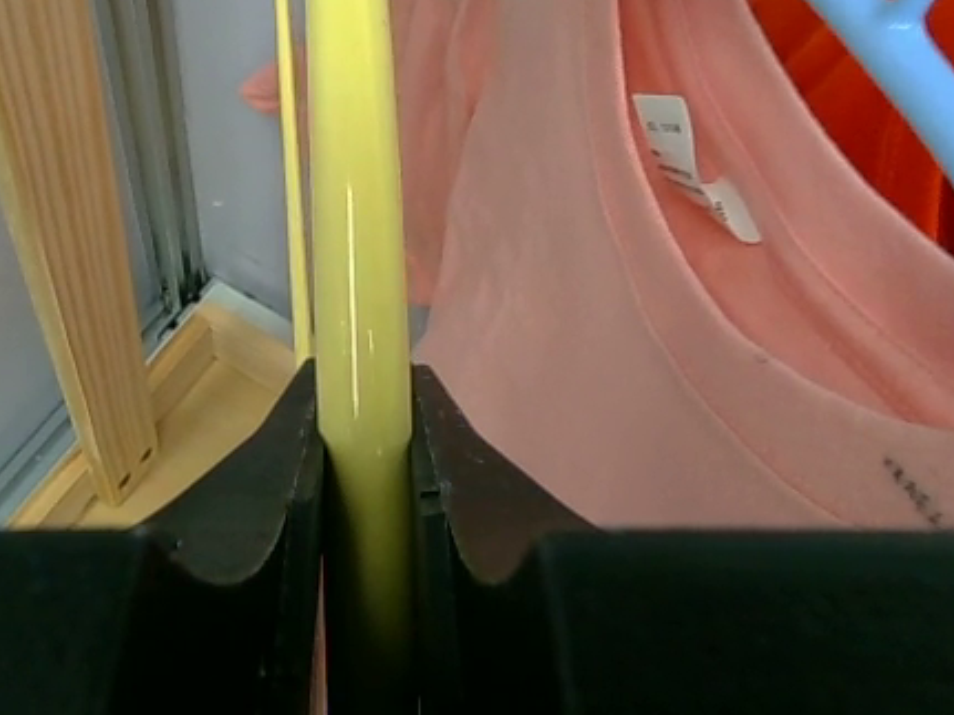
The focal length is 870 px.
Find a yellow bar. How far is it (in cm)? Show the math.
Position in the image: (357, 222)
Edge pixels: (315, 267), (403, 264)
Size in pixels = √((403 − 315)² + (267 − 264)²) = 88 px
Actual size ≈ 1.1 cm
Depth = focal length × actual size ÷ size in pixels = 870 × 1.1 ÷ 88 = 10.9 cm
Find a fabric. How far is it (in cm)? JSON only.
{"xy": [678, 372], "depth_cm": 19.0}
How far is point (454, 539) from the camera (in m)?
0.075
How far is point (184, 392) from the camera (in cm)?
60.5
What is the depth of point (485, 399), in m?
0.300
